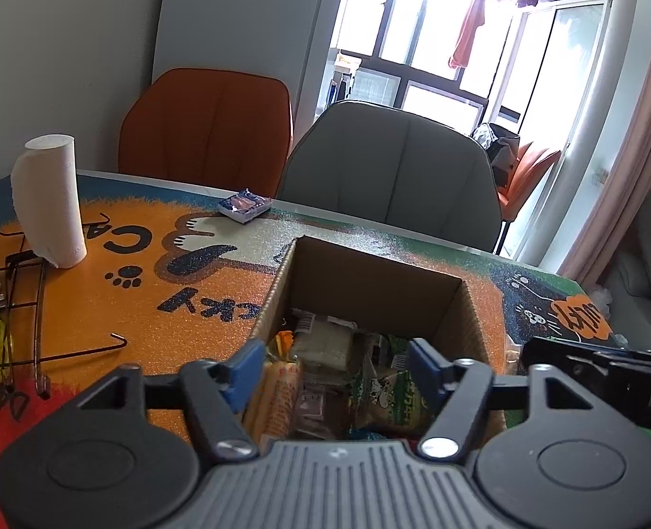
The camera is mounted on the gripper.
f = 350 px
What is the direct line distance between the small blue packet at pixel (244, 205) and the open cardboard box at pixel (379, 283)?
10.9 inches
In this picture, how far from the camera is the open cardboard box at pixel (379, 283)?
12.1 inches
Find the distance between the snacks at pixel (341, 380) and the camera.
10.7 inches
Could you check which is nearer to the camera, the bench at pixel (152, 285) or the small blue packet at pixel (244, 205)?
The bench
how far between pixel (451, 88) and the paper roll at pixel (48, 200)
128.5 inches
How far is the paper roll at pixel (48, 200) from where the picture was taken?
10.9 inches
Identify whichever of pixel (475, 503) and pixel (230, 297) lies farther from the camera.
Pixel (230, 297)
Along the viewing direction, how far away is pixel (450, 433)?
2.5 inches
